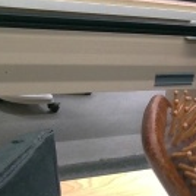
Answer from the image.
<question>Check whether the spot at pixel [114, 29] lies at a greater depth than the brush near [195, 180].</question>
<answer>Yes</answer>
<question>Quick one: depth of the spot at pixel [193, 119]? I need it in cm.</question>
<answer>It's 17.9cm away.</answer>
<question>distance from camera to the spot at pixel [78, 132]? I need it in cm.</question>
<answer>Around 177.3cm.</answer>
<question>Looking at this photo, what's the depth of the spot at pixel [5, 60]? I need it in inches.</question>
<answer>Maybe 53.5in.</answer>
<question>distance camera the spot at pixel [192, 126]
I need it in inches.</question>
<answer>6.9in from the camera.</answer>
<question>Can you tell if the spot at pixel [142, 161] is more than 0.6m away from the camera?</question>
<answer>Yes</answer>
